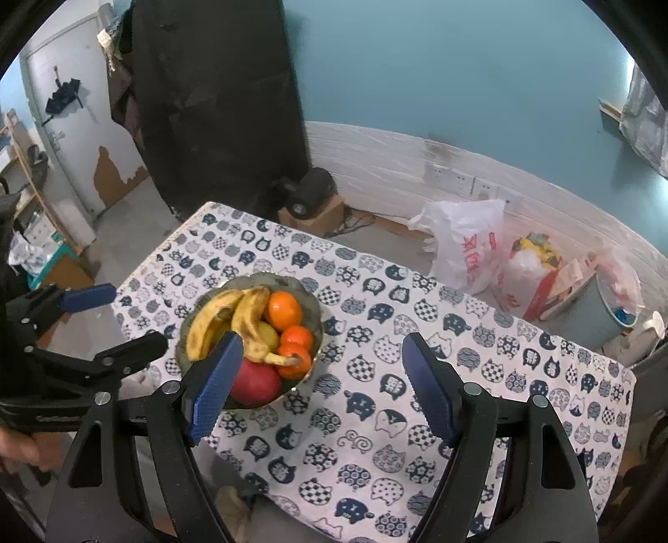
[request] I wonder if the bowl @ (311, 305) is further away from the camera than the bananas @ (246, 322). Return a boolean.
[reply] True
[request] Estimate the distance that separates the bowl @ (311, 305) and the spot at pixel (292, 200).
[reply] About 65.5 cm.
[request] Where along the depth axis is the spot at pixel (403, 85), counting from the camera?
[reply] About 61.3 cm.
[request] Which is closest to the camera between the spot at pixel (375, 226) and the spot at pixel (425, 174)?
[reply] The spot at pixel (425, 174).
